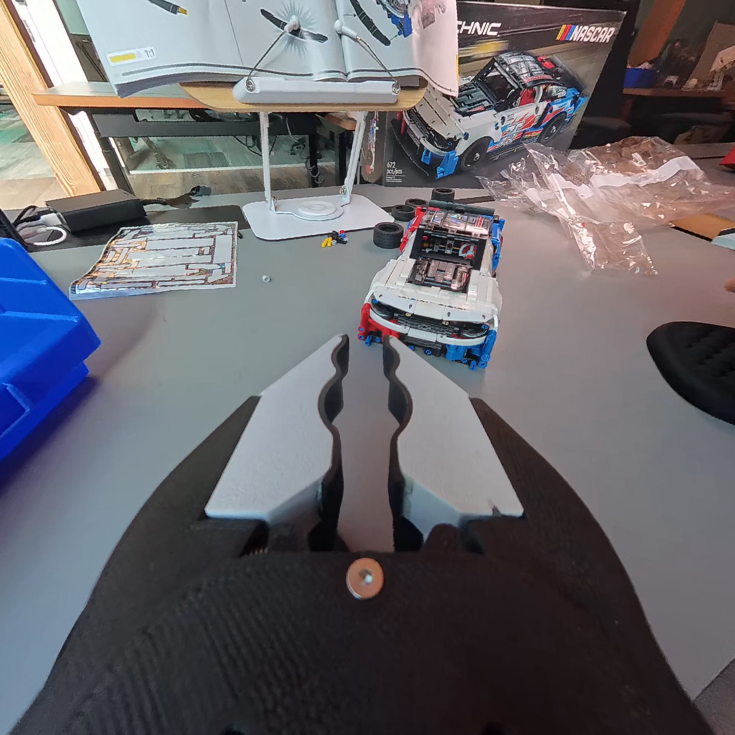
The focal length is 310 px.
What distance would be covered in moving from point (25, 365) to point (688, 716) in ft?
0.952

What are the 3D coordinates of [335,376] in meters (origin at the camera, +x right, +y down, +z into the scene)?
(-0.011, 0.003, 0.104)

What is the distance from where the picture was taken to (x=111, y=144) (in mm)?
1498

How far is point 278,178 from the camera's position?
119.15 inches

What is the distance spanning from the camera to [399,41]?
0.387m

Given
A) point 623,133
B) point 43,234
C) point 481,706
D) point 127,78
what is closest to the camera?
point 481,706

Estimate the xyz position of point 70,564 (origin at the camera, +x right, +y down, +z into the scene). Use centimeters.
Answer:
(-15.2, 10.1, 15.8)

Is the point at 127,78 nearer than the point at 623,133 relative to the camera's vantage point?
Yes

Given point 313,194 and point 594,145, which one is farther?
point 594,145

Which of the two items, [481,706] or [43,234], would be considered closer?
[481,706]

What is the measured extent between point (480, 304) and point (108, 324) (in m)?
0.344

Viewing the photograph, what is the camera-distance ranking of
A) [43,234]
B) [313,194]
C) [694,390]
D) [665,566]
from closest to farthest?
[665,566]
[694,390]
[43,234]
[313,194]

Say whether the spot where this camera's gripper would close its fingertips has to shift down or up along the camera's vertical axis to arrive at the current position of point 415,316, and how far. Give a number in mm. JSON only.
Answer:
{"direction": "up", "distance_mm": 30}

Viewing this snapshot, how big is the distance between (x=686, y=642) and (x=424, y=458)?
189 millimetres

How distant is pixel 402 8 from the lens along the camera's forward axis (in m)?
0.376

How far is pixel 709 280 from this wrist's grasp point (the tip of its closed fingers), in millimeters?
532

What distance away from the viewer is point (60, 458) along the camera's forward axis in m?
0.197

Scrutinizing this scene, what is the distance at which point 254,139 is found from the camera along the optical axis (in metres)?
3.256

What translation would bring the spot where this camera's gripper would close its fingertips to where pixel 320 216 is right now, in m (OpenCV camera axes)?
(-0.075, -0.227, 0.341)

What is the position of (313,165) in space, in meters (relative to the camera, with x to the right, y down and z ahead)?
(-0.326, -1.216, 1.857)

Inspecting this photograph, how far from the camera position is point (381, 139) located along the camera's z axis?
23.85 inches

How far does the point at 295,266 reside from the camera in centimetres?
39.1

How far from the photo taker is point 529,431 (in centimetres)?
22.9

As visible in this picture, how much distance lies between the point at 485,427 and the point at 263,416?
62 mm

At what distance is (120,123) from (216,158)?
2.763 metres

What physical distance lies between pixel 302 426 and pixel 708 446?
305 mm

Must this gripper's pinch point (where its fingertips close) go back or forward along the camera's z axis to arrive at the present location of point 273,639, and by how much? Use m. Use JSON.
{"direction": "back", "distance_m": 0.109}
